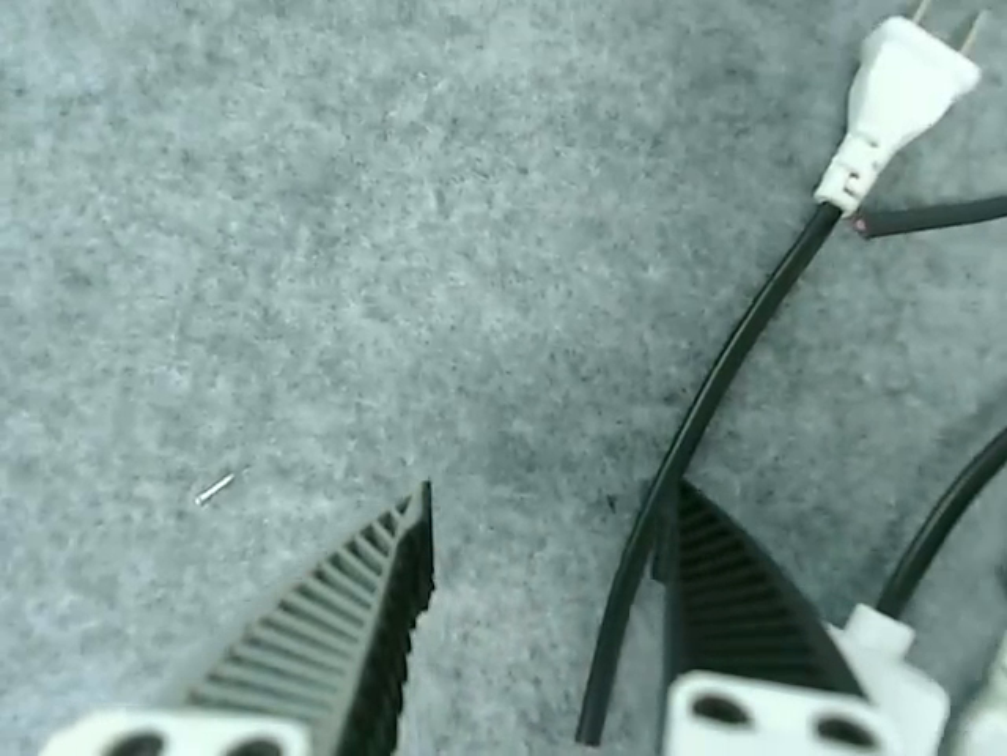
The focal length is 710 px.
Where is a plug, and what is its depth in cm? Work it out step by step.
Position in the image: (910, 79)
Opposite edges: (859, 68), (924, 131)
Size in the image = sqrt((924 - 859)^2 + (131 - 68)^2) = 91 px
True size: about 2.0 cm
Depth = focal length * true size / size in the image = 710 * 2.0 / 91 = 15.6 cm
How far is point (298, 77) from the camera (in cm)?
15.6
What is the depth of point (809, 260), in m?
0.159
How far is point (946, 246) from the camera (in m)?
0.164
